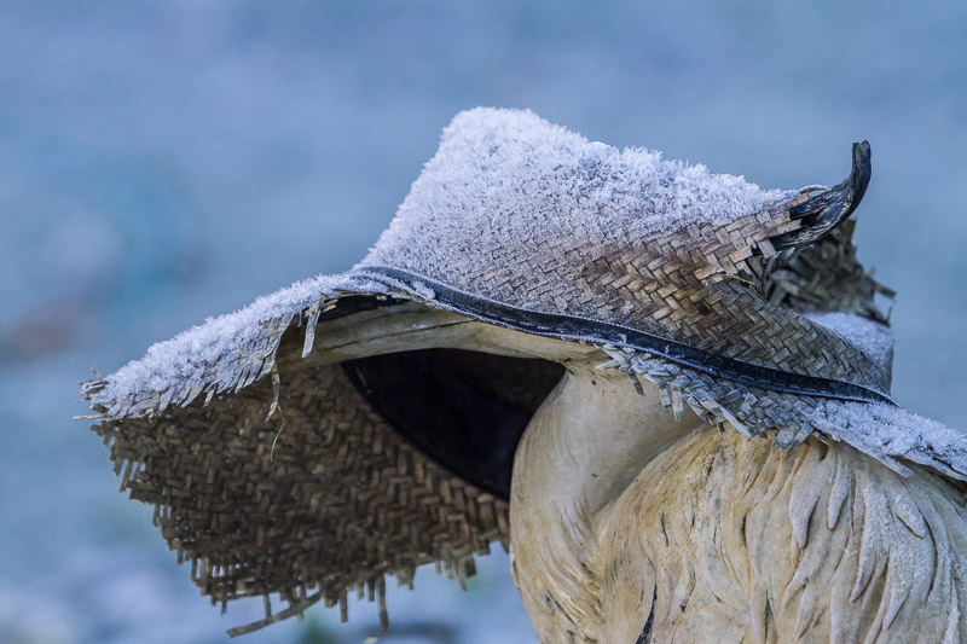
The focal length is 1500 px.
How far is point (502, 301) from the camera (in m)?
0.557
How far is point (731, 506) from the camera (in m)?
0.536
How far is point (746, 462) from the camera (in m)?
0.541
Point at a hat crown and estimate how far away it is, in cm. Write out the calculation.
Pixel: (611, 243)
Opposite edges: (418, 178), (886, 366)
Apparent size = sqrt((886 - 418)**2 + (366 - 178)**2) = 504 px
Real size ~ 18.5 cm
Depth = focal length * real size / apparent size = 1500 * 18.5 / 504 = 55.1 cm
